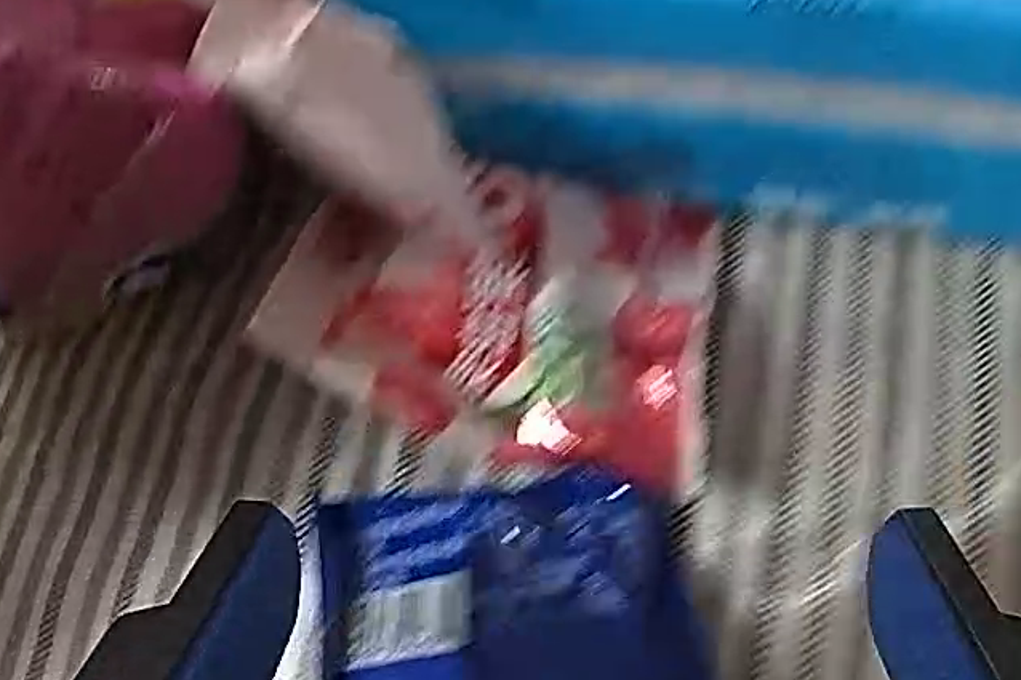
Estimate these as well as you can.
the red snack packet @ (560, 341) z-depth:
15.2 cm
